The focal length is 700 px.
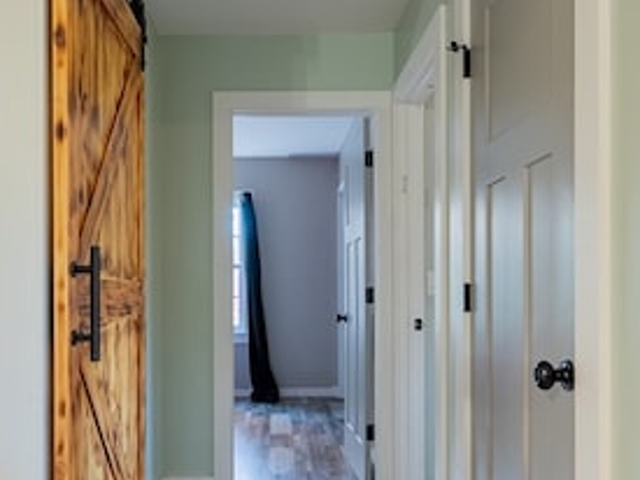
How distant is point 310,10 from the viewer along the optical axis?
3.45 meters

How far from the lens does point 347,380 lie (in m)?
4.78

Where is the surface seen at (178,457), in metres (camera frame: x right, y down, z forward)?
(-0.76, 1.15, 3.56)

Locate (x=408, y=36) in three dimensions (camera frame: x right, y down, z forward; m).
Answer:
(0.40, -0.93, 3.40)

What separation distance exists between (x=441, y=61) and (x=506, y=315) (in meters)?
1.14

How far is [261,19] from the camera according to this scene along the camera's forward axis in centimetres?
355

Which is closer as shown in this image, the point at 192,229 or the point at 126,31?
the point at 126,31

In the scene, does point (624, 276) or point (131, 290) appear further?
point (131, 290)

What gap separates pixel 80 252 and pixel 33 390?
0.41 meters

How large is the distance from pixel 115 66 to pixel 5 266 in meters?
0.96

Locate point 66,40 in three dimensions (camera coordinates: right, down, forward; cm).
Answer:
(-66, -51, 181)

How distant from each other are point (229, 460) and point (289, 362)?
400 centimetres

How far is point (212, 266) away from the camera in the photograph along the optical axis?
3.67 meters

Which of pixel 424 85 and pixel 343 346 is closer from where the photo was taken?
pixel 424 85

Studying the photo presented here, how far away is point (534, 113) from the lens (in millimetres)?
1727

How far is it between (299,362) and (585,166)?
644 cm

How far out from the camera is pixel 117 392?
92.9 inches

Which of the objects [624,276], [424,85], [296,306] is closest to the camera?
[624,276]

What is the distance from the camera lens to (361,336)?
4.16 m

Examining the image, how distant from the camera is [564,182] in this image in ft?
4.99

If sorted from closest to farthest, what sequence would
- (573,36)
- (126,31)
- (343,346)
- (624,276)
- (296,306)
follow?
(624,276) < (573,36) < (126,31) < (343,346) < (296,306)

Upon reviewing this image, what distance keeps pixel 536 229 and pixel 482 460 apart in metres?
0.78

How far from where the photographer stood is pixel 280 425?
597 cm
